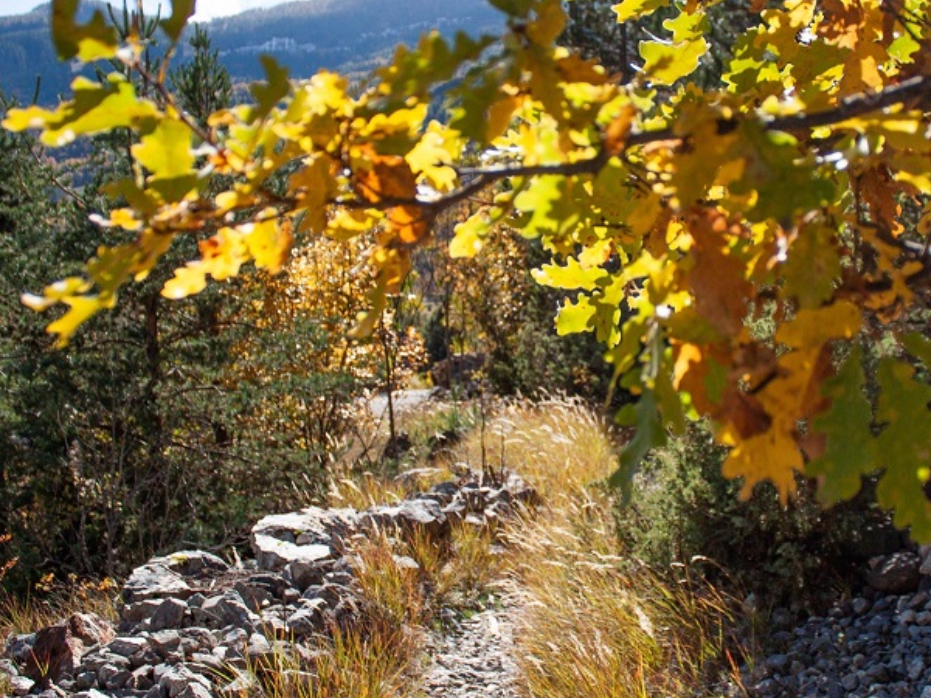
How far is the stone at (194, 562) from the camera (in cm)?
501.2
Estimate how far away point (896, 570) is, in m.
3.807
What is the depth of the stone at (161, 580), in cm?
460.5
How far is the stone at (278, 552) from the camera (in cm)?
493.8
